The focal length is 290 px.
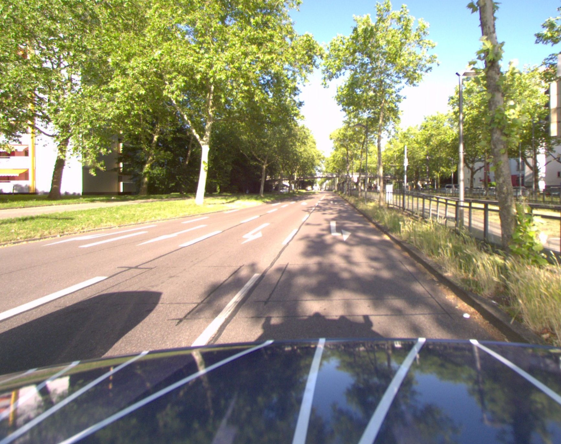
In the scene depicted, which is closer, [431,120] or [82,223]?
[82,223]

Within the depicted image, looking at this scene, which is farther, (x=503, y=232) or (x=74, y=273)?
(x=74, y=273)

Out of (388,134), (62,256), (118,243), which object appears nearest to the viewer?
(62,256)

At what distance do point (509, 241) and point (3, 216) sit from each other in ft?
64.8

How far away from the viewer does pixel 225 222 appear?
16.0 meters

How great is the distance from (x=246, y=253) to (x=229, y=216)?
452 inches

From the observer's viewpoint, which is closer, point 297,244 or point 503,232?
point 503,232

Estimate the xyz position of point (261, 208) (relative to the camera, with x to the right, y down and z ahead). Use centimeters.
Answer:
(-150, -121, 2568)

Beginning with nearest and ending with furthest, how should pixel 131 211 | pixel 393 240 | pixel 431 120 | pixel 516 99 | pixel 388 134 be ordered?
pixel 516 99 < pixel 393 240 < pixel 131 211 < pixel 388 134 < pixel 431 120

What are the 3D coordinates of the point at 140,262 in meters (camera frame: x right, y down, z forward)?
(-3.40, 0.95, 8.06)

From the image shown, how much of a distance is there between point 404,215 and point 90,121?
56.8ft

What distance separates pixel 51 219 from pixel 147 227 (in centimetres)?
364

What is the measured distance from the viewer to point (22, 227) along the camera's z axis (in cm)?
1247

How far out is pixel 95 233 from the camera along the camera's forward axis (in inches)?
521

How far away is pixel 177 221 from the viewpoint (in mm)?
17241

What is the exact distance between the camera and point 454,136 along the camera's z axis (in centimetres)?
3536

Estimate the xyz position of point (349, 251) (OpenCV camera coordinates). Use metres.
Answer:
(1.83, 0.77, 7.63)

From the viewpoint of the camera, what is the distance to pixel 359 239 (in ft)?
29.8

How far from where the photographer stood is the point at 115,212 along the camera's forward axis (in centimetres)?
1736

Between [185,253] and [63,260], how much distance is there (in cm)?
300

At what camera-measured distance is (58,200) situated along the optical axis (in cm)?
2352

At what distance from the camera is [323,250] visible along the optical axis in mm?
7941

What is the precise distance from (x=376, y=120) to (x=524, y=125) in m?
16.7
